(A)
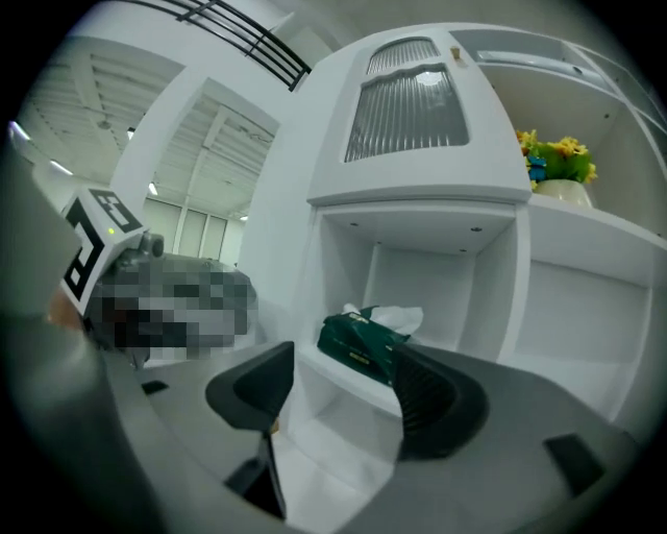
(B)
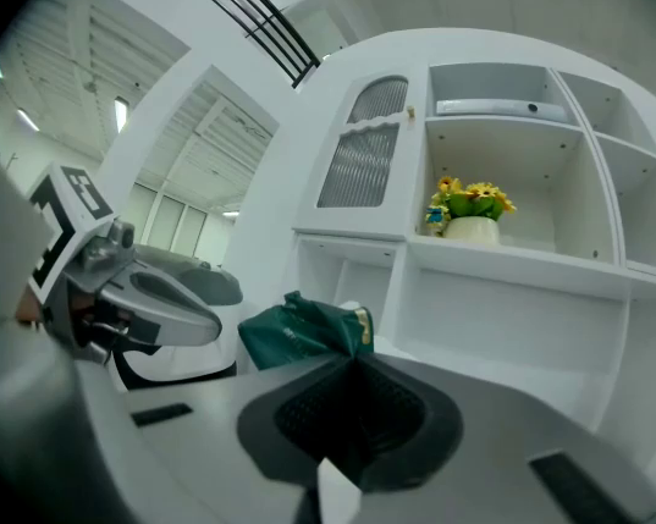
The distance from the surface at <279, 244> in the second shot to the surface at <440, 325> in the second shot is 786 mm.
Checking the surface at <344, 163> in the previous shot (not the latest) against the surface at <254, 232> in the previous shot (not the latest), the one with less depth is the surface at <344, 163> in the previous shot (not the latest).
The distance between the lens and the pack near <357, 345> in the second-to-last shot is 211 mm.
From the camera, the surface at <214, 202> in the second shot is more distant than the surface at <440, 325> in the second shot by 4636 mm.
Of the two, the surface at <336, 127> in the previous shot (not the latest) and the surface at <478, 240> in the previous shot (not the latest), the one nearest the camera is the surface at <478, 240> in the previous shot (not the latest).
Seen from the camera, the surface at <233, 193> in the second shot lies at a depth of 4117 mm.
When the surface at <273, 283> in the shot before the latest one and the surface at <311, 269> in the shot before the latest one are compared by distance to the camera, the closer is the surface at <311, 269> in the shot before the latest one.
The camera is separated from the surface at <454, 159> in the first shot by 128 mm.
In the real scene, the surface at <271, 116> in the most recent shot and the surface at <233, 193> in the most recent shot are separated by 3245 mm, point to point.
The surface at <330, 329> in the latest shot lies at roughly 112 mm from the camera.
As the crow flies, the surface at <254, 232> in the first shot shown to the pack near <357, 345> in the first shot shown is 994 mm.
